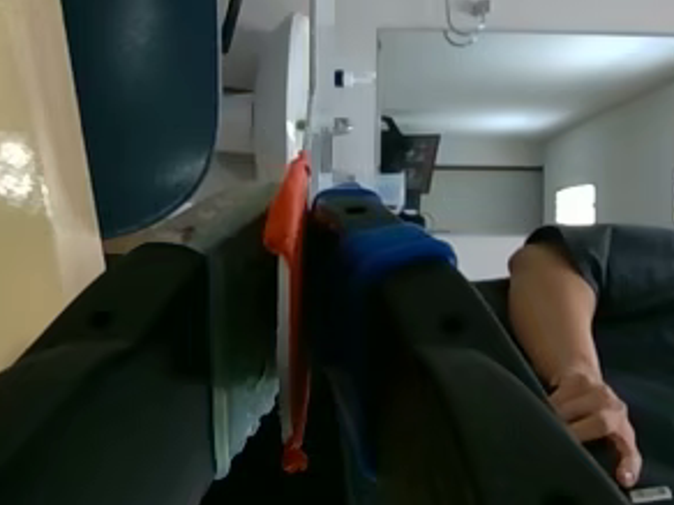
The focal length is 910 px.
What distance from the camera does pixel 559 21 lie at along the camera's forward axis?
2669mm

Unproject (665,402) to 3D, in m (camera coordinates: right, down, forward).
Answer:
(0.397, 0.181, 1.078)

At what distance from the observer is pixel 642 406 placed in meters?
1.079

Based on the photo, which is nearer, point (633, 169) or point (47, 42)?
point (47, 42)

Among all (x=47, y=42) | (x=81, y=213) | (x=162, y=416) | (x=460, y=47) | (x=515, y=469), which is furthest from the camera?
(x=460, y=47)

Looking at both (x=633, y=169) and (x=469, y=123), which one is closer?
(x=633, y=169)

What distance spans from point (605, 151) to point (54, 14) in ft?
9.488

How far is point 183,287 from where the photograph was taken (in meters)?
0.098

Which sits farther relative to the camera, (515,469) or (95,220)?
(95,220)

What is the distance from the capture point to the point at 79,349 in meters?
0.085

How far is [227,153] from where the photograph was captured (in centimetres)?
263.6

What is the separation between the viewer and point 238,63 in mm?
2675

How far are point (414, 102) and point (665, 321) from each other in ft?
7.277

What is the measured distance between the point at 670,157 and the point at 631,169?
0.260m

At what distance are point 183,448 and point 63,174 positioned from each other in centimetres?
46.0

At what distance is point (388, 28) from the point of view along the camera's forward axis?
2.703m

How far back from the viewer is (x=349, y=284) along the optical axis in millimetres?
102

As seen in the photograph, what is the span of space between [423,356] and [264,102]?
7.962ft

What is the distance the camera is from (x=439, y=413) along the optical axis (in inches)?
3.07

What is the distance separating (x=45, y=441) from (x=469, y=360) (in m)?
0.037

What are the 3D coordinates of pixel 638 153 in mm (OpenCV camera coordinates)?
(997, -329, 2921)

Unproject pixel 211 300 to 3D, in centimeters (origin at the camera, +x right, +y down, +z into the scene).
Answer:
(-1.4, 0.5, 10.4)

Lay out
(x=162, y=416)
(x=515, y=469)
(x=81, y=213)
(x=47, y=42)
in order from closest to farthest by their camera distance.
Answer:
(x=515, y=469) < (x=162, y=416) < (x=47, y=42) < (x=81, y=213)
